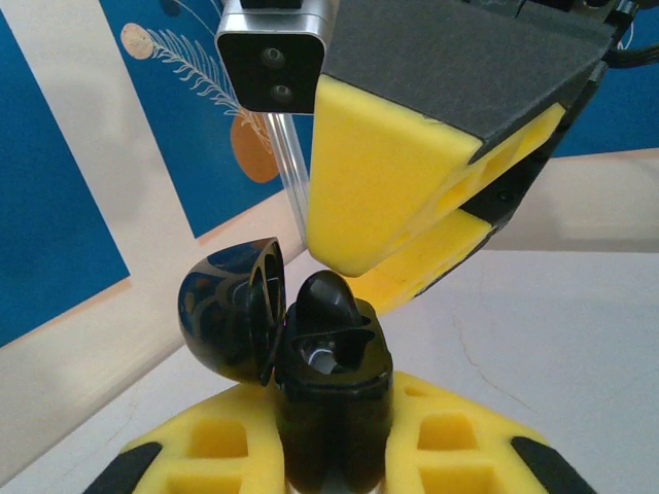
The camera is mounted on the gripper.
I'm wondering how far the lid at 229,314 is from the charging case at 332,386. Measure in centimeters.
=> 1.9
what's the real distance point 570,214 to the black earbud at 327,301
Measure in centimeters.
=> 66.1
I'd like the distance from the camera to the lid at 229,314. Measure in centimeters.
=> 6.2
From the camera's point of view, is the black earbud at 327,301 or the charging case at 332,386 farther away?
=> black earbud
